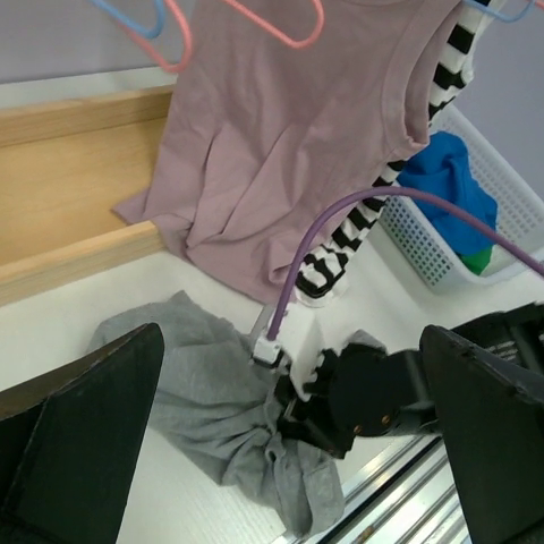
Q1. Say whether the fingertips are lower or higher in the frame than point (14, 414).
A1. Higher.

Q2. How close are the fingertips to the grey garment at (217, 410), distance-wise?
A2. 33.3 cm.

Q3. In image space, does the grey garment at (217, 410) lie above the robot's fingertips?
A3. No.

